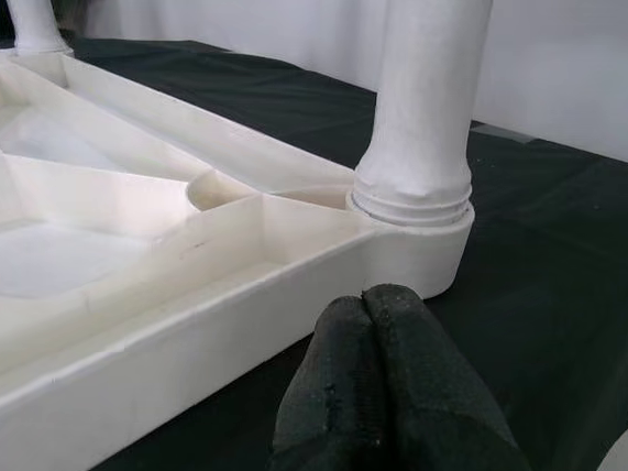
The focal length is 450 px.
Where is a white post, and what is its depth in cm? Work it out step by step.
Location: (412, 178)
Endpoints: (377, 105), (471, 115)
Span in pixels = sqrt((471 - 377)**2 + (115 - 105)**2) = 95 px
Physical span ~ 3.9 cm
Distance from the camera = focal length * physical span / span in pixels = 450 * 3.9 / 95 = 18.5 cm
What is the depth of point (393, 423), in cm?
6.2
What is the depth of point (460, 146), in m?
0.19
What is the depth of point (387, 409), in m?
0.06
